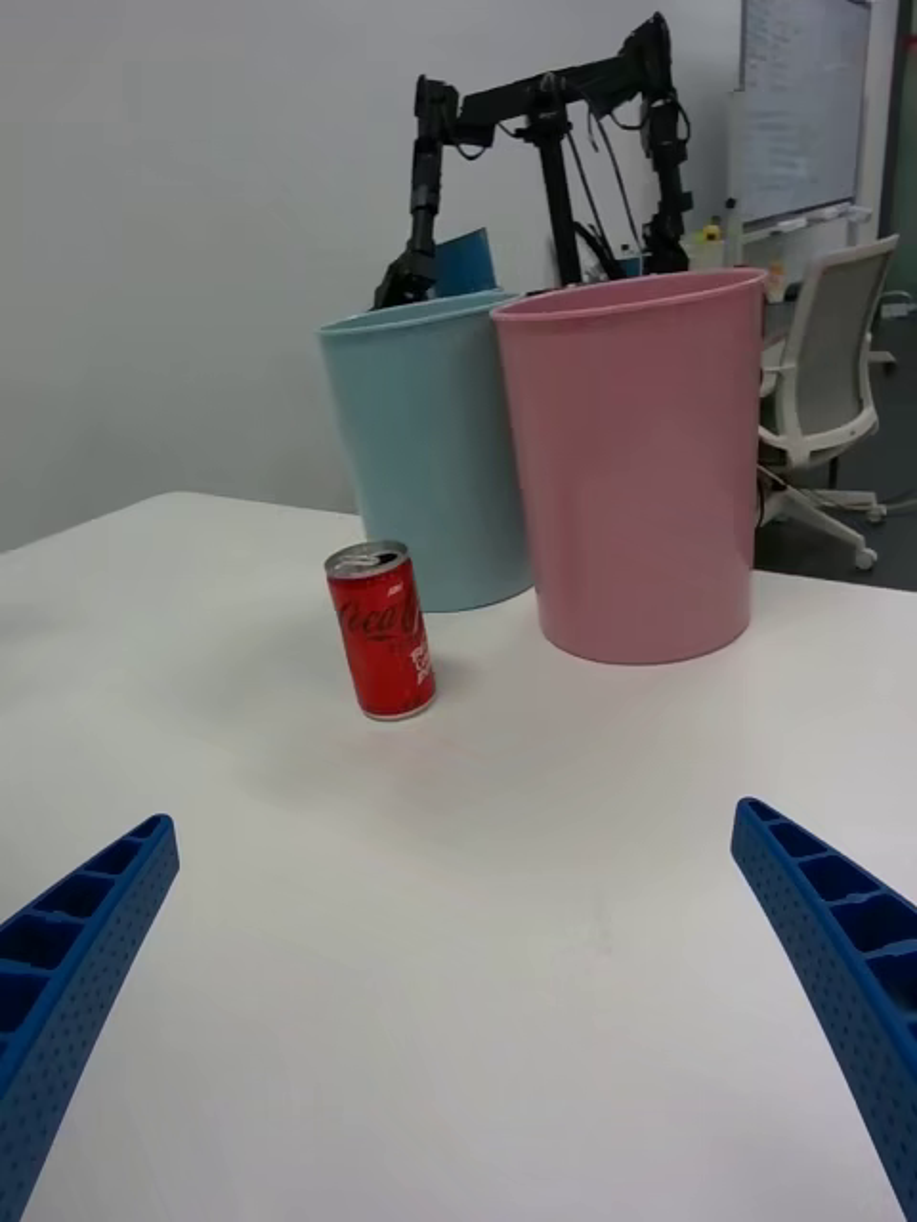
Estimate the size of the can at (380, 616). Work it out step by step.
True size ≈ 11.1 cm
Opposite edges: (363, 545), (405, 717)
Apparent size = sqrt((405 - 363)^2 + (717 - 545)^2) = 177 px
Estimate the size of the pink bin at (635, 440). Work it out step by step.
True size ≈ 26.3 cm
Opposite edges: (626, 282), (680, 658)
Apparent size = sqrt((680 - 626)^2 + (658 - 282)^2) = 380 px
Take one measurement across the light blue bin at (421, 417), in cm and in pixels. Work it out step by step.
True size ≈ 26.7 cm
Opposite edges: (413, 304), (474, 605)
Apparent size = sqrt((474 - 413)^2 + (605 - 304)^2) = 307 px
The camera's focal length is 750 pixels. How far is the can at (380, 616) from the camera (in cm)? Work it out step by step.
Depth = focal length * true size / apparent size = 750 * 11.1 / 177 = 47.0 cm
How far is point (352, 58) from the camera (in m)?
1.859
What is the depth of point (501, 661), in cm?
52.3
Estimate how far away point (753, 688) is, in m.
0.445
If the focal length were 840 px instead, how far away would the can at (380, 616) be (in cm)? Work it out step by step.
Depth = focal length * true size / apparent size = 840 * 11.1 / 177 = 52.7 cm
